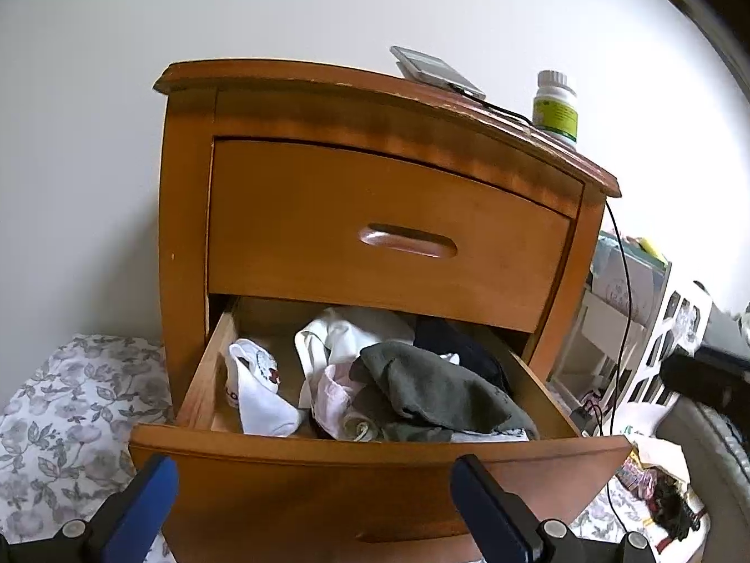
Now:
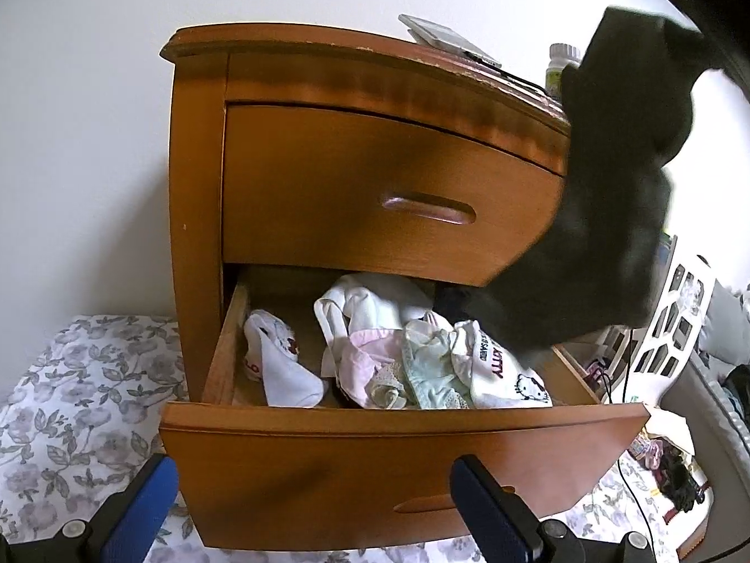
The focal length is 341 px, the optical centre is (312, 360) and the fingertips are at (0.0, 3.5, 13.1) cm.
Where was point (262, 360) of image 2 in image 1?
[238, 388]
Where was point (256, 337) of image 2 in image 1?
[234, 365]
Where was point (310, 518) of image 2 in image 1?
[287, 542]
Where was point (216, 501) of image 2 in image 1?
[194, 521]
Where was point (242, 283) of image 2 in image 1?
[228, 313]
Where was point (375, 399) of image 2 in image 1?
[346, 431]
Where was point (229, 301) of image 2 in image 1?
[213, 330]
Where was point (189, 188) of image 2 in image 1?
[178, 218]
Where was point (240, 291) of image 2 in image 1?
[224, 321]
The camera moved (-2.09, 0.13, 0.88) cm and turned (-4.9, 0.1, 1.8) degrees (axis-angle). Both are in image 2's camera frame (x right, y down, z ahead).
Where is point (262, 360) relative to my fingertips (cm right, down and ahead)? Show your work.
Same point in image 1: (238, 388)
Lens distortion: small
Without the rotation = (238, 388) rotated by (4.9, -0.1, -1.8) degrees = (238, 361)
Shift in x = 238 - 262 = -24 px
Pixels from centre = 238 - 312 = -74 px
Depth = (focal length * move right - pixels from centre * move ahead) / shift = (341 * (-2.09) - (-74) * 0.88) / (-24) = (-712.69 - (-65.12)) / (-24) = -647.57 / (-24) = 27.0 cm
Right of the camera = (x - centre x) * depth / focal length = (262 - 312) * 27.0 / 341 = -4.0 cm
Down from the camera = (y - centre y) * depth / focal length = (360 - 360) * 27.0 / 341 = 0.0 cm
From the fingertips = (right, down, depth) - fingertips = (-4.0, 0.0, 27.0) - (0.0, 3.5, 13.1) = (-4.0, -3.5, 13.9) cm
Would closing now pinch that exact spot? no
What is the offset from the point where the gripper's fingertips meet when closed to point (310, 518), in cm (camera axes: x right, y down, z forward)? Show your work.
Same point in image 1: (287, 542)
Lens distortion: too large to triangulate
Depth: about 20.4 cm
Right of the camera: about -0.1 cm
Down from the camera: about 10.2 cm
From the fingertips = (right, down, depth) - fingertips = (-0.1, 10.2, 20.4) - (0.0, 3.5, 13.1) = (-0.1, 6.7, 7.3) cm
Would closing now pinch that exact spot? no
